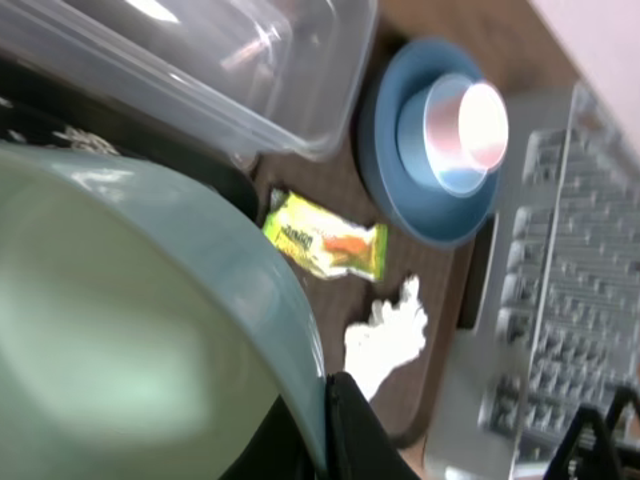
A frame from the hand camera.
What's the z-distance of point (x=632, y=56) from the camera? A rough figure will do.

Around 69cm.

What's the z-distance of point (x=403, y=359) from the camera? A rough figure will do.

Around 46cm.

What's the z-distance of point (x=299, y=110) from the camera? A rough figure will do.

Around 31cm.

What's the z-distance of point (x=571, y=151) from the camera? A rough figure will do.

Around 62cm.

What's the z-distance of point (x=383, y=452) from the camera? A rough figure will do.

Around 6cm.

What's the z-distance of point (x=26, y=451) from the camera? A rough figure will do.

Around 12cm.

